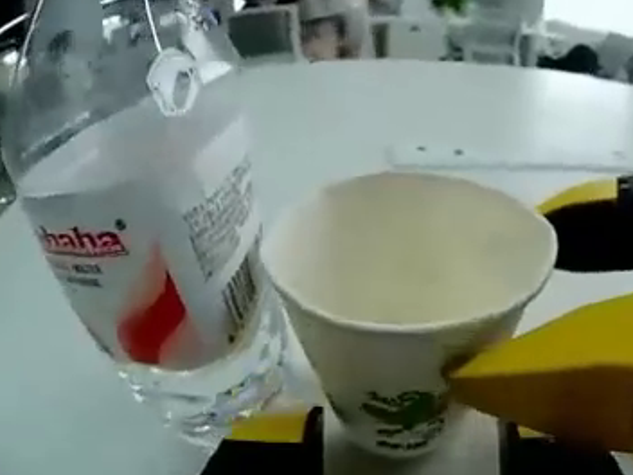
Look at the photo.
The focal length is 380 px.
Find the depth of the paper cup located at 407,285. 11.4 centimeters
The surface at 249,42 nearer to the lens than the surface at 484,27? Yep
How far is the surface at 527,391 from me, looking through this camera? 5.5 centimeters
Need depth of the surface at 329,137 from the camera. 38.1 centimeters
